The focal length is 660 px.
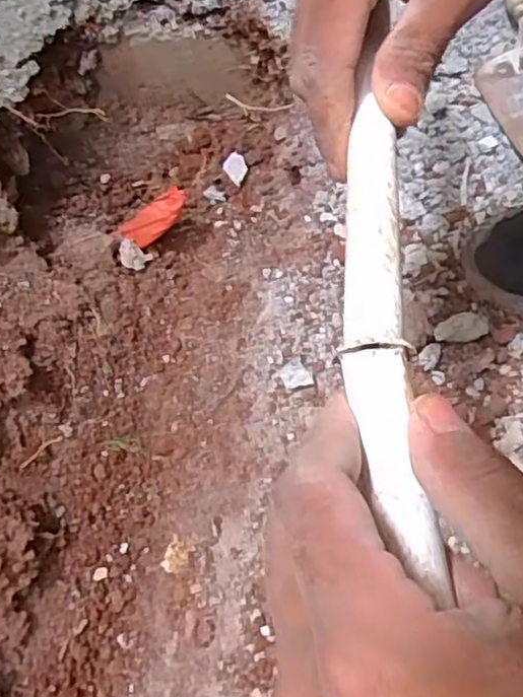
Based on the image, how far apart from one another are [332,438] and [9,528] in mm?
410

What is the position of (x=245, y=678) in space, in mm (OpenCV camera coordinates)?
(-10, 203, 430)

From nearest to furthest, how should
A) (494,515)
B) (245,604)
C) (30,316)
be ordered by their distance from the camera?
(494,515) < (245,604) < (30,316)

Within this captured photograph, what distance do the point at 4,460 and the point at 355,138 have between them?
0.426 meters

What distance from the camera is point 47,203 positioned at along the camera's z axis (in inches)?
29.64

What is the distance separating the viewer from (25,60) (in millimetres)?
664

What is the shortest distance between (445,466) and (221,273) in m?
0.513

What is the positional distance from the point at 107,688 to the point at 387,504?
439 mm

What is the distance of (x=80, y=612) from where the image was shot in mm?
560

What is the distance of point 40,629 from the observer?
542 mm

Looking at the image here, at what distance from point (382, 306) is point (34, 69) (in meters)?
0.600

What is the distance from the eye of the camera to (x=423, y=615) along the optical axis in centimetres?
14.5

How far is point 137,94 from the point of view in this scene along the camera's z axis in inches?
31.10

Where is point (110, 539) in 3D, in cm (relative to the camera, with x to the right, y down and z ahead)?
(-13.0, 16.3, 59.2)

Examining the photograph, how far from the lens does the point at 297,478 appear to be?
0.175 meters

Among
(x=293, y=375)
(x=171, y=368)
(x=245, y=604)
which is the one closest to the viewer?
(x=245, y=604)

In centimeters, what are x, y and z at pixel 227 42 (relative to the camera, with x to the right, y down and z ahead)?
(-3.8, -34.5, 72.3)

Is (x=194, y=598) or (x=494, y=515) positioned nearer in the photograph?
(x=494, y=515)

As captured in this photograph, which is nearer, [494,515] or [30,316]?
[494,515]

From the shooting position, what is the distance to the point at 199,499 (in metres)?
0.579

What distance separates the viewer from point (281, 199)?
723mm

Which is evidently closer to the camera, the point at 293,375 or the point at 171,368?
the point at 293,375

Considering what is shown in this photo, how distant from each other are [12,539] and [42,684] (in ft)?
0.364
